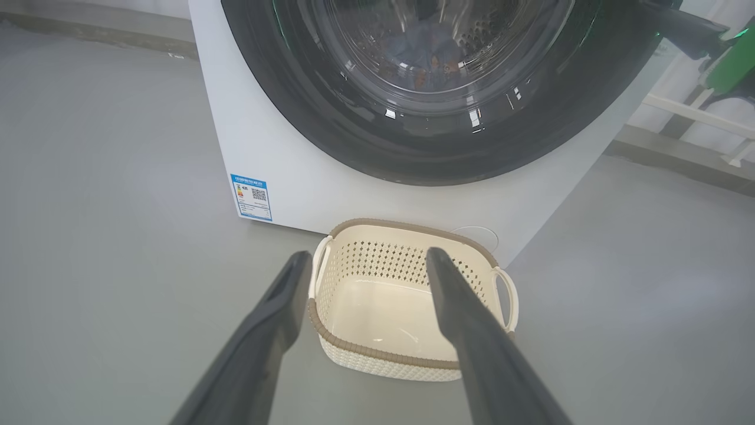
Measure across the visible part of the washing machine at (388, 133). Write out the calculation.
Actual size ≈ 56.9 cm
Opposite edges: (217, 133), (616, 133)
Apparent size = 616 - 217 = 399 px
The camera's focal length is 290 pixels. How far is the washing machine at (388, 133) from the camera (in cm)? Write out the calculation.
Distance = focal length * actual size / apparent size = 290 * 56.9 / 399 = 41.4 cm
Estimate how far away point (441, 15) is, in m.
0.33
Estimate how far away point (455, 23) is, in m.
0.34
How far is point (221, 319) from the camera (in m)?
0.46
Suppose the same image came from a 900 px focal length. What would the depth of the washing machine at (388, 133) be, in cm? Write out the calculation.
Distance = focal length * actual size / apparent size = 900 * 56.9 / 399 = 128.3 cm
